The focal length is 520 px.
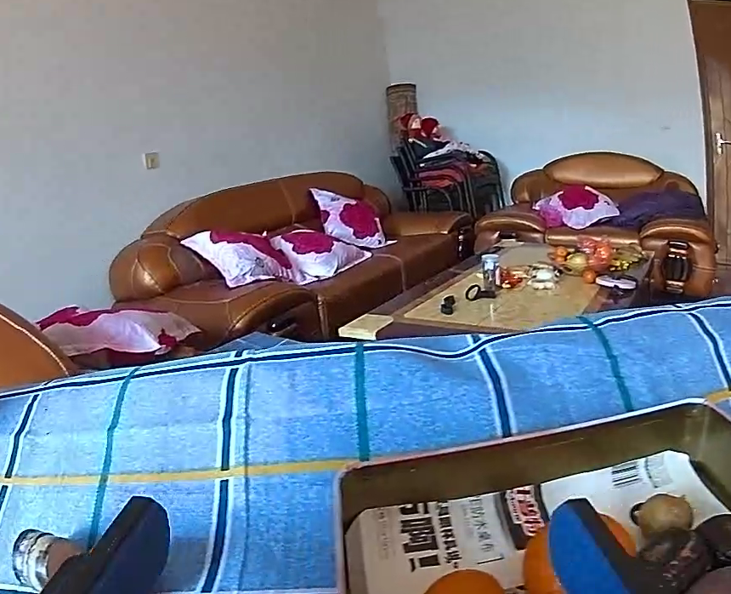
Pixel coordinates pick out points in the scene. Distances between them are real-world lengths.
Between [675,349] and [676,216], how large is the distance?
3.16m

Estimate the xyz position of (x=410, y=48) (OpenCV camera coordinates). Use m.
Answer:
(0.399, -2.231, 4.288)

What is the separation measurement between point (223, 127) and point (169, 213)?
0.72m

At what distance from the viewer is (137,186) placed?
251.2cm

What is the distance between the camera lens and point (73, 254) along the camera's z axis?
2.22m

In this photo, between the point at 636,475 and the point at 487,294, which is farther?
the point at 487,294

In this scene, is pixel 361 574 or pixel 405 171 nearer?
pixel 361 574

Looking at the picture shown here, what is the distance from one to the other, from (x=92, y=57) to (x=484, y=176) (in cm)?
291.4

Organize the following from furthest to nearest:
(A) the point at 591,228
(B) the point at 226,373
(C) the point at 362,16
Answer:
(C) the point at 362,16, (A) the point at 591,228, (B) the point at 226,373

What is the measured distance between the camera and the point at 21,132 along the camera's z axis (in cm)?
193.6

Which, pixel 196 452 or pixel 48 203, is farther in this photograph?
pixel 48 203

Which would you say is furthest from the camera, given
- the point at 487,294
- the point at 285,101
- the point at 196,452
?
the point at 285,101

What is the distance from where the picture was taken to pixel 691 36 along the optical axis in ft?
10.21

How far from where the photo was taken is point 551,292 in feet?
5.51

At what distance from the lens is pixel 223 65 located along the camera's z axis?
2941 mm

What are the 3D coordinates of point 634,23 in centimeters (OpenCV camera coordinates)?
(209.4, -221.3, 331.6)

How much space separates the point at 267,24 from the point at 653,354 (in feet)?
11.79

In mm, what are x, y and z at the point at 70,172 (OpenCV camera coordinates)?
(-1402, -636, 2183)

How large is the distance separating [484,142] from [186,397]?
13.978ft

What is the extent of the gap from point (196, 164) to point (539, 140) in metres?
2.66

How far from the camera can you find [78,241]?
2.23 m

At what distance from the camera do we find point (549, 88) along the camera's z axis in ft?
12.50

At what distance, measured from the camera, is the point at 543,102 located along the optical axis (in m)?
3.86
